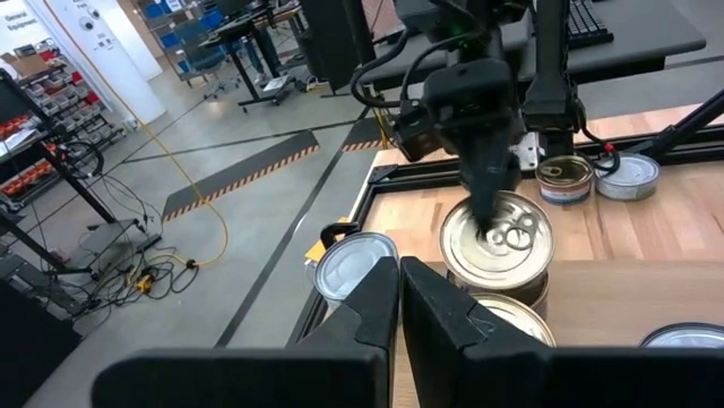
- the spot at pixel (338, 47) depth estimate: 333.2 cm
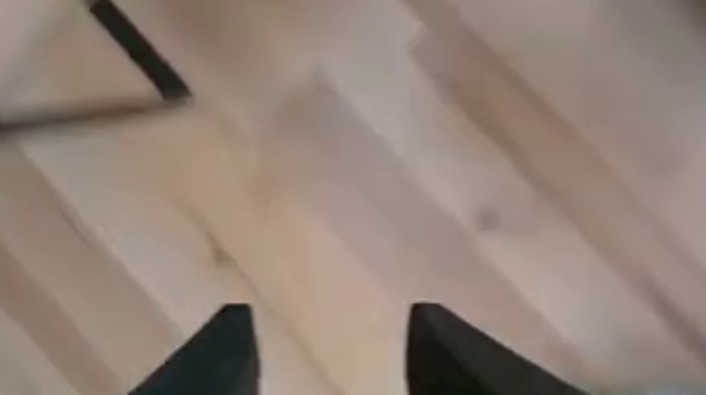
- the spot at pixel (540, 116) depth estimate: 31.1 cm
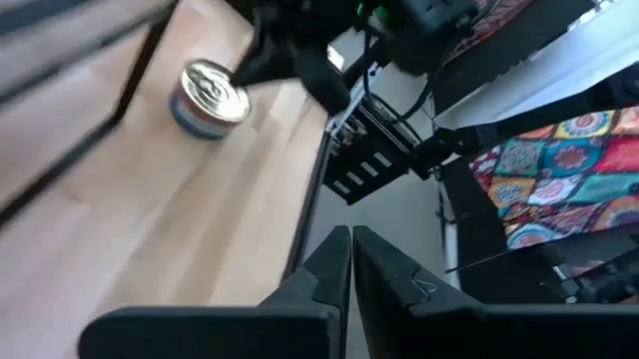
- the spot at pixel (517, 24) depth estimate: 355.3 cm
